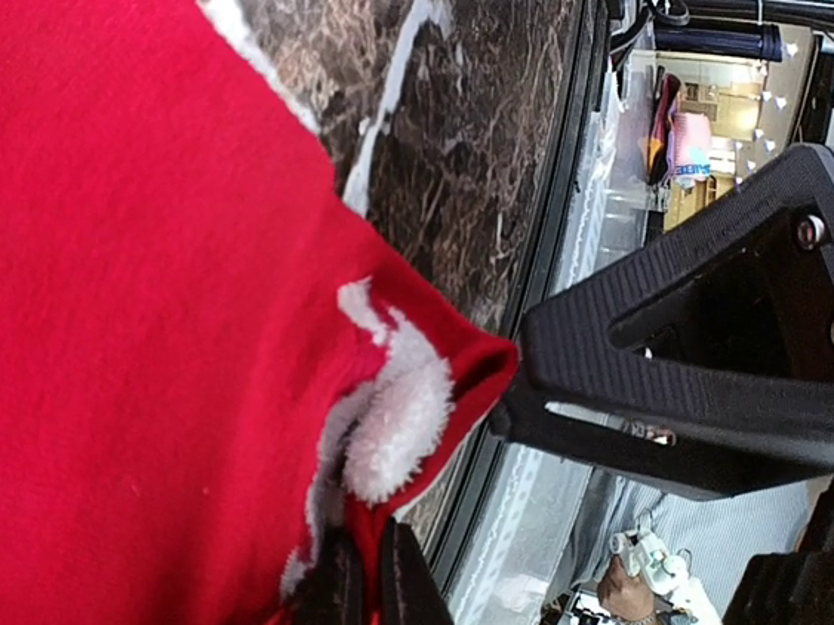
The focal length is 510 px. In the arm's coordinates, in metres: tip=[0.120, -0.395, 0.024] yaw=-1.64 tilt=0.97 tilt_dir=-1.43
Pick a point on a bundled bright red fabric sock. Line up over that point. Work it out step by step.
Bundled bright red fabric sock: at (169, 362)
Spot straight below the gripper: (352, 532)
Gap right in the image ≈ -0.031 m
Gap up in the image ≈ 0.048 m
Image right, in the arm's axes = (cos(yaw), sin(yaw)) = (cos(-1.64), sin(-1.64)) = (-0.069, -0.998)
Image up, in the arm's axes = (-sin(yaw), cos(yaw)) = (0.998, -0.069)
Move = gap right × image right + gap up × image up = -0.031 × (-0.069, -0.998) + 0.048 × (0.998, -0.069) = (0.050, 0.028) m
New position = tip + move = (0.120, -0.395) + (0.050, 0.028) = (0.170, -0.367) m
Length of the move = √(0.050² + 0.028²) = 0.057 m
Lined up already (within 0.02 m)? 0.057 ≥ 0.02, so no
